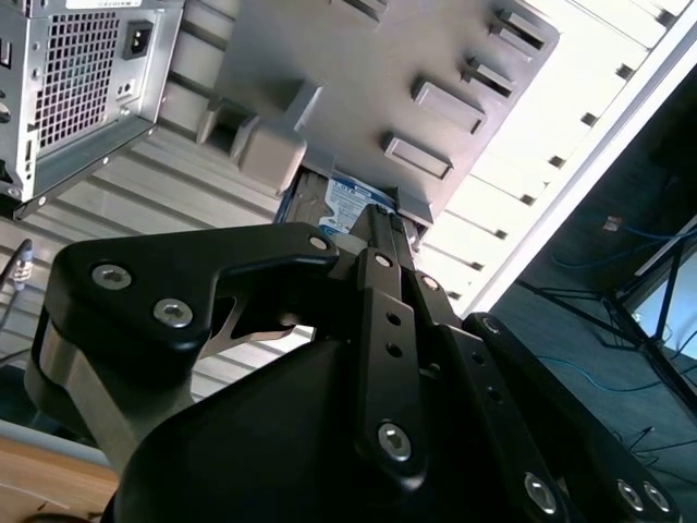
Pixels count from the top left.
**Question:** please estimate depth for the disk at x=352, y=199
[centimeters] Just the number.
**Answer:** 32.7

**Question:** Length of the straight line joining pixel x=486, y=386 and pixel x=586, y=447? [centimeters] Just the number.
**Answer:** 2.4

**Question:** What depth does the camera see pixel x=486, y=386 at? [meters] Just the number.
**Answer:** 0.085

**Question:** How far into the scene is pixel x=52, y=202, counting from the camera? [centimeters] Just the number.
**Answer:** 40.3

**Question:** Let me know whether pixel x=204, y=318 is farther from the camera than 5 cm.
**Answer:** Yes.

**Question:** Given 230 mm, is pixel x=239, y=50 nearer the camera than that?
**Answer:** No.

